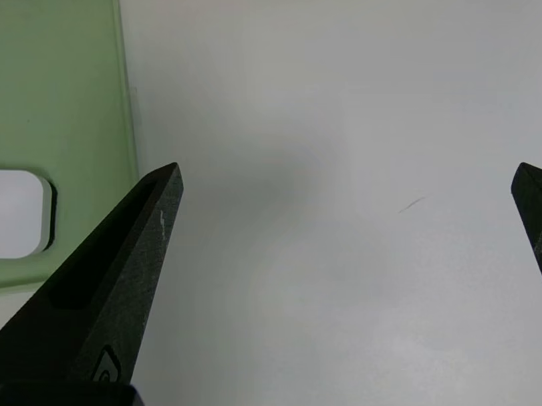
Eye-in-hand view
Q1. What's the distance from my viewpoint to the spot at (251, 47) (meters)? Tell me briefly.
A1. The spot at (251, 47) has a depth from the camera of 0.342 m.

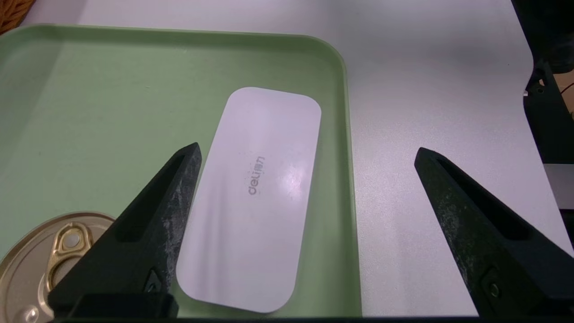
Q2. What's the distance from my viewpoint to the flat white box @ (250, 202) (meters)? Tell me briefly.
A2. The flat white box @ (250, 202) has a depth from the camera of 0.151 m.

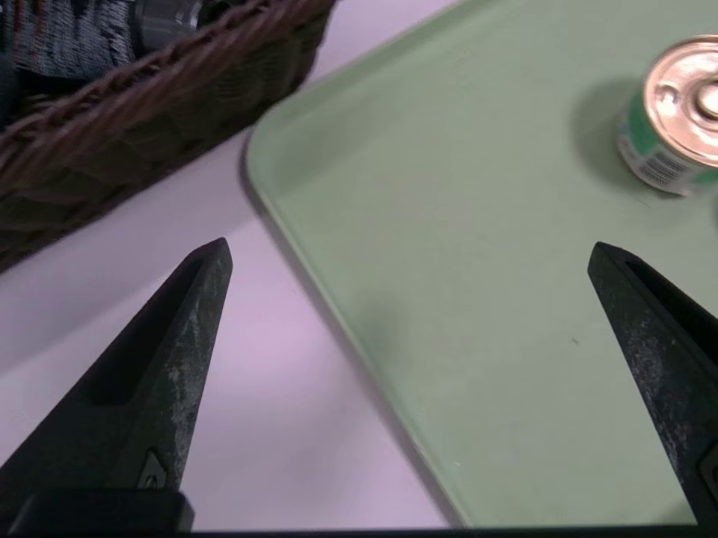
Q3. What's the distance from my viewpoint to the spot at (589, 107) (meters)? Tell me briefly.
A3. The spot at (589, 107) has a depth from the camera of 0.250 m.

